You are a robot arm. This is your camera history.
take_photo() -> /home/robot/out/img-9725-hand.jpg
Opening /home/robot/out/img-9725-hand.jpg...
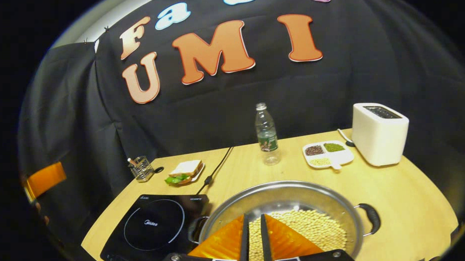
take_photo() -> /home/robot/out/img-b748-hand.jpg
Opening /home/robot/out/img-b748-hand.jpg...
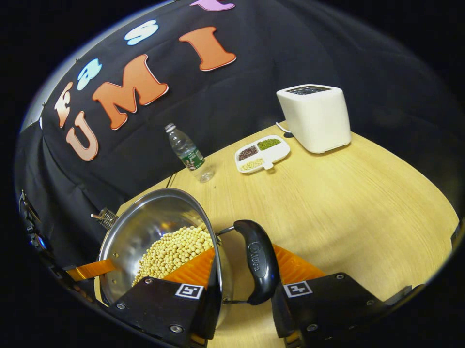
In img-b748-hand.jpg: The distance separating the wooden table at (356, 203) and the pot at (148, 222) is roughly 34.3 centimeters.
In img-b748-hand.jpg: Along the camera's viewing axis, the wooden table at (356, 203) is 18.0 centimeters out.
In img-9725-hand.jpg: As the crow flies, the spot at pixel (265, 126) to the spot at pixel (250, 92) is 28.7 centimeters.
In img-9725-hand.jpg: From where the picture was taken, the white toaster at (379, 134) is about 26.6 centimeters away.
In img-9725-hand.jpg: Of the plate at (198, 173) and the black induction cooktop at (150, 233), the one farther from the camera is the plate.
